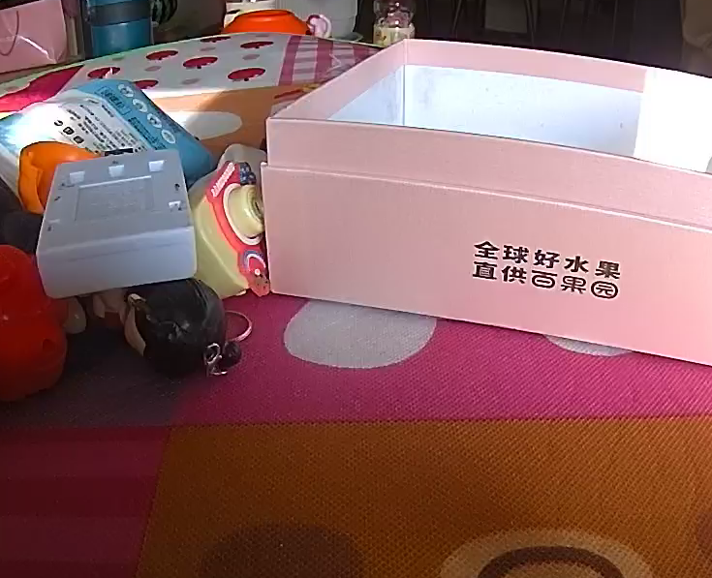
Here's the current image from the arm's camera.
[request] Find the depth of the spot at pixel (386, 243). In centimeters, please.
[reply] 23.8
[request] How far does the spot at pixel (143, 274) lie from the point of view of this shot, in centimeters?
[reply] 21.2
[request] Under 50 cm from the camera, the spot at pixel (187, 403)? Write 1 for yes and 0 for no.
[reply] 1
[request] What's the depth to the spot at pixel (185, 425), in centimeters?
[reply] 20.1
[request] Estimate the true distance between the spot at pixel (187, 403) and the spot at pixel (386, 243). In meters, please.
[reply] 0.082
